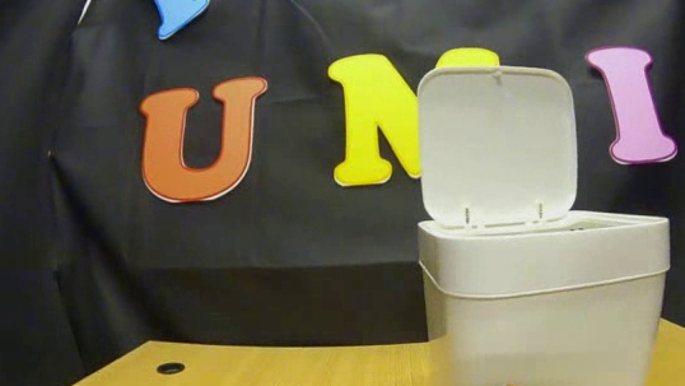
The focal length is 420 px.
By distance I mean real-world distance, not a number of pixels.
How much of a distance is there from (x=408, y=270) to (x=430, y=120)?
1.328 ft

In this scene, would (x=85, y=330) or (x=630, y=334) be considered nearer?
(x=630, y=334)

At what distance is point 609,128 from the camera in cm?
72.3

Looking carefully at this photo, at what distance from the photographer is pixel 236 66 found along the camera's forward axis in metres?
0.834

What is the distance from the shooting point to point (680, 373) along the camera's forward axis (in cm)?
38.1

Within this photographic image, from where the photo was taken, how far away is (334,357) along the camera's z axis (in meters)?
0.668

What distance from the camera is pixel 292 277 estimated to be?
75.6cm

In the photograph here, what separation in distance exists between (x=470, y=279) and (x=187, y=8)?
3.166ft

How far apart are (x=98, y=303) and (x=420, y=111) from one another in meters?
0.820

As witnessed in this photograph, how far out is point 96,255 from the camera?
30.85 inches

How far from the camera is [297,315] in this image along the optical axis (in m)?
0.746

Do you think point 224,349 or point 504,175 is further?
point 224,349

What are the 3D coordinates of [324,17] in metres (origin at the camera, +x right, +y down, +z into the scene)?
(-0.053, -0.444, 0.832)

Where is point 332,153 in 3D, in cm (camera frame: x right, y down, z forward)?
(-2.0, -8.8, 79.2)

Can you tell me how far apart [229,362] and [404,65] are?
0.735 m

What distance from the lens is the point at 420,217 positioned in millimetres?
762

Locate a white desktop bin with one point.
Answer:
(541,340)
